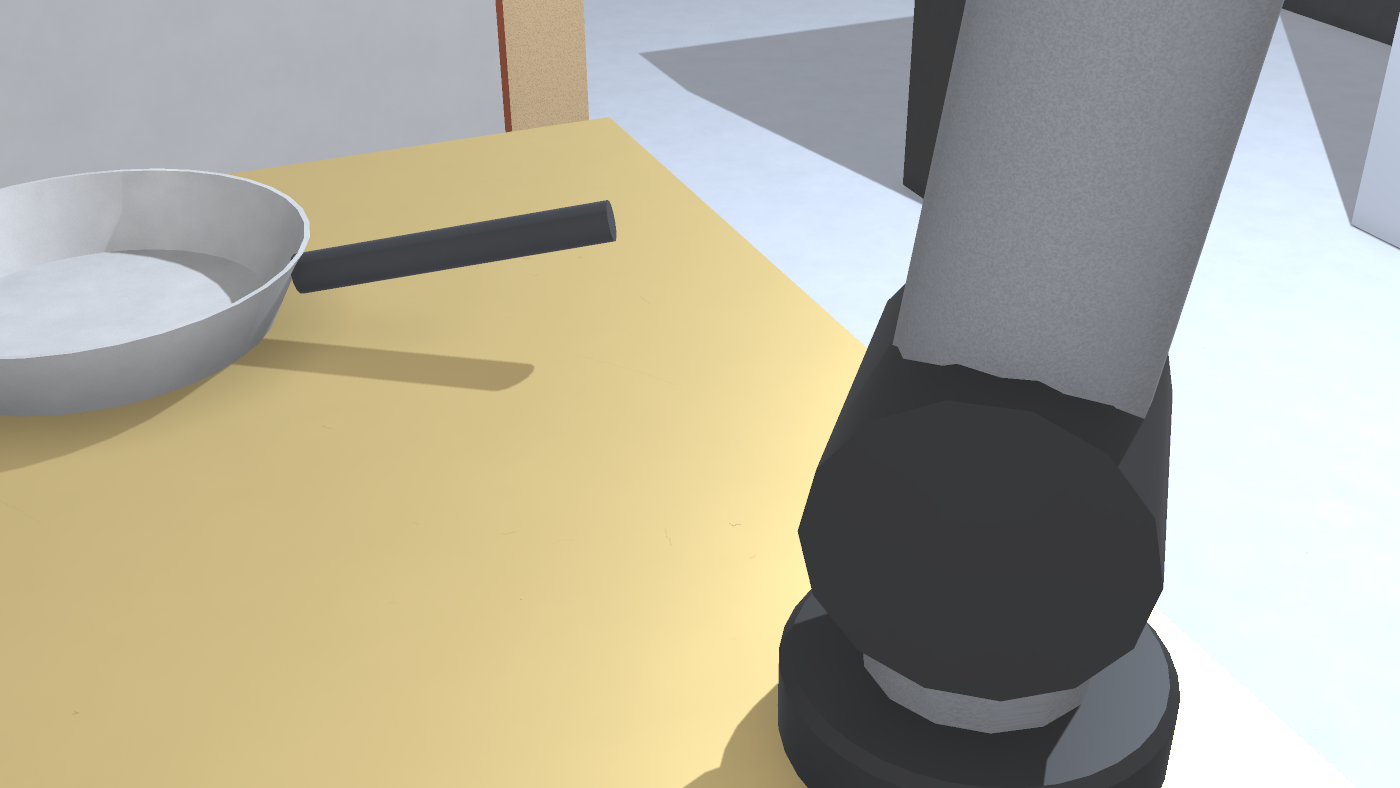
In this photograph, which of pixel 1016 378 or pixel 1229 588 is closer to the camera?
pixel 1016 378

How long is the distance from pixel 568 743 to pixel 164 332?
316 millimetres

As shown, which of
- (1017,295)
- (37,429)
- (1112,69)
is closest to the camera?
(1112,69)

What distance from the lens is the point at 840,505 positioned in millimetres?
437

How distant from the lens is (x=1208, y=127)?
0.382 meters

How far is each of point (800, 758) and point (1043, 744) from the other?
82 millimetres

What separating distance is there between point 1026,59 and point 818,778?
9.77 inches

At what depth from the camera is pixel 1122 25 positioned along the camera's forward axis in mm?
364

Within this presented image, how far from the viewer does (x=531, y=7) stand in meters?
2.142

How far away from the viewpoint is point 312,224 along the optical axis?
0.935 metres

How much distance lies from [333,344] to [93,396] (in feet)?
0.409

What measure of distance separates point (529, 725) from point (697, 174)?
241.2 centimetres

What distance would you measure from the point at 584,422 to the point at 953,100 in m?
0.349

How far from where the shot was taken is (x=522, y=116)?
221.4 centimetres

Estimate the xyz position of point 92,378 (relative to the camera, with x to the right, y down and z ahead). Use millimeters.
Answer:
(-292, -7, 715)

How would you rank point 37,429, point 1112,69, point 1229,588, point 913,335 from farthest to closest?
point 1229,588, point 37,429, point 913,335, point 1112,69

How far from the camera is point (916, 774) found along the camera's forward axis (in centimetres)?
46.9

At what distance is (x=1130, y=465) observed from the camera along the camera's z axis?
16.25 inches

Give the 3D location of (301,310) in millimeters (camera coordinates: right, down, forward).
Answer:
(-223, -47, 831)

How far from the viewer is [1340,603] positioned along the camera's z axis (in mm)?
1722

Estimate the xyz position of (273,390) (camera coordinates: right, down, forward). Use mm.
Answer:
(-216, -2, 753)
